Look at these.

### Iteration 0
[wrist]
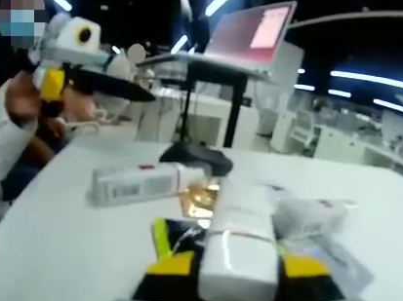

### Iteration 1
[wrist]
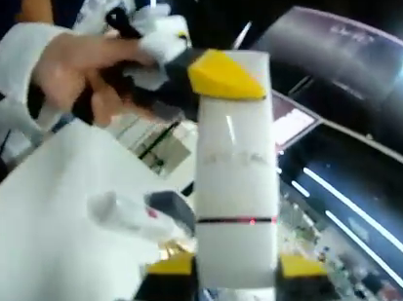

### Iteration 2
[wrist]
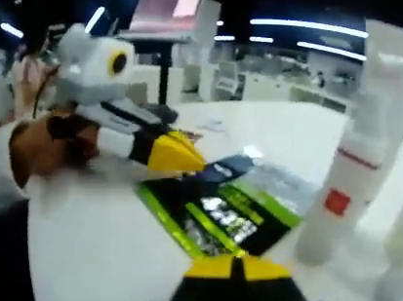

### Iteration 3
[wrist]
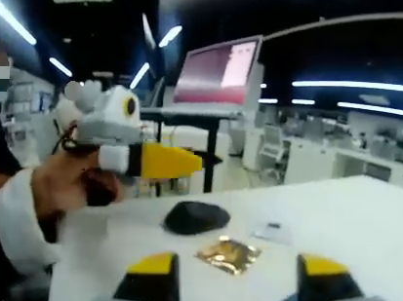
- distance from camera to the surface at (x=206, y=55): 68 centimeters
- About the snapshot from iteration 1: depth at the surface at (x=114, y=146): 34 centimeters
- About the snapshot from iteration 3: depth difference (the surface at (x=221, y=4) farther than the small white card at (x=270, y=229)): 23 centimeters
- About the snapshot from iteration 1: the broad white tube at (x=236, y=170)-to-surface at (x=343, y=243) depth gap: 374 centimeters
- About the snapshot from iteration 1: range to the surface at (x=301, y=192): 484 centimeters
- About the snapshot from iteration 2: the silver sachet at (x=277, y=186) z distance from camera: 22 centimeters
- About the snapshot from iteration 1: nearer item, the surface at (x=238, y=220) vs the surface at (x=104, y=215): the surface at (x=238, y=220)
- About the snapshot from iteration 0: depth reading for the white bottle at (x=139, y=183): 18 centimeters
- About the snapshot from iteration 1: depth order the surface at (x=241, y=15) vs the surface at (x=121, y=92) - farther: the surface at (x=241, y=15)
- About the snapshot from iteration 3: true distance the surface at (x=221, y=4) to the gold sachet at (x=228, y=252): 67 centimeters
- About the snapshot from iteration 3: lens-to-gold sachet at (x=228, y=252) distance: 24 centimeters
